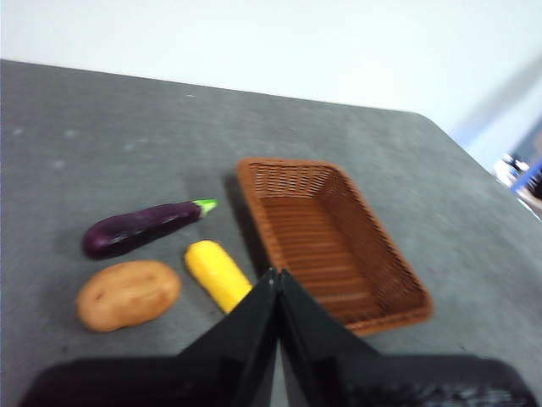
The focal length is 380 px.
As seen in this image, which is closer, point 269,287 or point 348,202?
point 269,287

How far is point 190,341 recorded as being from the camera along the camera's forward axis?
1.310ft

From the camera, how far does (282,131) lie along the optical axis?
0.79m

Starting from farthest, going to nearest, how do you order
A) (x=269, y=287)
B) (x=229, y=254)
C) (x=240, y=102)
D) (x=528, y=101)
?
(x=528, y=101) > (x=240, y=102) > (x=229, y=254) > (x=269, y=287)

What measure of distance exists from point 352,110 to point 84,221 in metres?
0.73

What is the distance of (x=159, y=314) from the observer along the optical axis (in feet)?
1.26

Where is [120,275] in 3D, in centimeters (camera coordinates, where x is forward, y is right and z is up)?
(36.2, -14.7, -6.7)

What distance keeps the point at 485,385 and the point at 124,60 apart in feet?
2.57

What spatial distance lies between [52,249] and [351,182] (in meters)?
0.42

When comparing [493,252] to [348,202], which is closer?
[348,202]

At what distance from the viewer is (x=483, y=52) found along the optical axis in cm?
106.3

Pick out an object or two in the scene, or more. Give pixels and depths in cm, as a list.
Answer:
- basket [327, 241]: 58.5 cm

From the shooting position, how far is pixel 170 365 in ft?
0.18

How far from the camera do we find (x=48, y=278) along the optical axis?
39.4cm

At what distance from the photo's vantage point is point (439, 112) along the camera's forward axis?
1200 mm

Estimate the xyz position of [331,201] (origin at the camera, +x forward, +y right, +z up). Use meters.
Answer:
(0.631, 0.089, 0.005)

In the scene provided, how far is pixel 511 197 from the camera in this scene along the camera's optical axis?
95.7 cm

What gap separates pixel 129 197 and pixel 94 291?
0.619 ft
